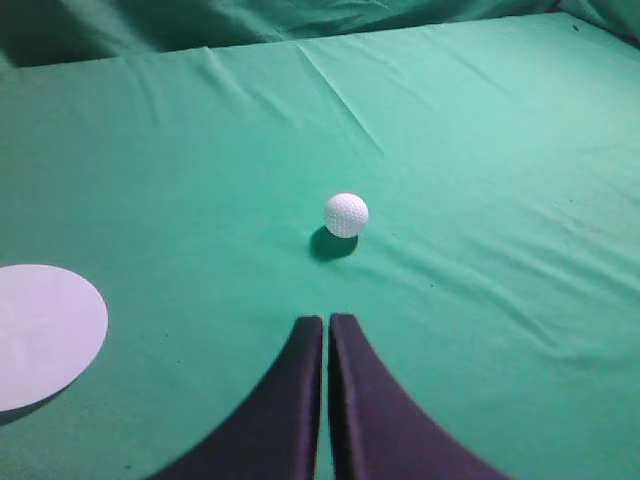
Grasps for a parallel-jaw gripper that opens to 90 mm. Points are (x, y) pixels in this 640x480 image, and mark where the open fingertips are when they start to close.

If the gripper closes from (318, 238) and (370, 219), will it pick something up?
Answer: Yes

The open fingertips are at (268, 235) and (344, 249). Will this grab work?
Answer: No

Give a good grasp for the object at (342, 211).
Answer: [[311, 223], [376, 233]]

